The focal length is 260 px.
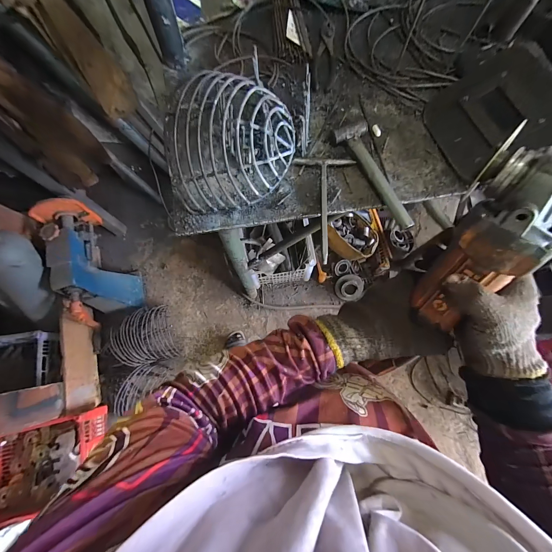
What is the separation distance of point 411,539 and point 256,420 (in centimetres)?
15.3

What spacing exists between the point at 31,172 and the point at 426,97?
4.164 ft

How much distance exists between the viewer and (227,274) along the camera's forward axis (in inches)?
54.46

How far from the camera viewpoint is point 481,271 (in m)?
0.25

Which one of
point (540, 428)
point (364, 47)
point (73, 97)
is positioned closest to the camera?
point (540, 428)

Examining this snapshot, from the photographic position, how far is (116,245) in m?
1.43

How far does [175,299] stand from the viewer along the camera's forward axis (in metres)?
1.38

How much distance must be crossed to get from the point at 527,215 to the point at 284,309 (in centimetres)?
115.7

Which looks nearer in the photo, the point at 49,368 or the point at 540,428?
the point at 540,428

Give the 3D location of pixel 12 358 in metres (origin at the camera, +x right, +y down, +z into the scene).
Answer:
(-1.164, 0.364, 1.157)

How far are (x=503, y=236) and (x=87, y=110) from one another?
1607 mm

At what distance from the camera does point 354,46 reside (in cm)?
59.2

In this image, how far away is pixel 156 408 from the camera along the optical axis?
0.24 meters

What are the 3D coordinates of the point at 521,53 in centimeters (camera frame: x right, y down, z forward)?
(43.2, -39.2, 46.1)

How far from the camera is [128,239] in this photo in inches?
57.33

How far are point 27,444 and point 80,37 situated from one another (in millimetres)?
1475

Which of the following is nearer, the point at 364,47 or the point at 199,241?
the point at 364,47

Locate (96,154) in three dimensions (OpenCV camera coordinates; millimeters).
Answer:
(-689, -466, 1006)

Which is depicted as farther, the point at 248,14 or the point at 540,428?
the point at 248,14

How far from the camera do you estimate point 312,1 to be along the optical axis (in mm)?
604

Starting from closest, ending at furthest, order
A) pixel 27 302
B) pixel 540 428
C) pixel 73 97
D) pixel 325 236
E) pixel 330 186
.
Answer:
1. pixel 540 428
2. pixel 325 236
3. pixel 330 186
4. pixel 27 302
5. pixel 73 97

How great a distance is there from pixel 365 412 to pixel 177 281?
4.216ft

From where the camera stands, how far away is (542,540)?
6.27 inches
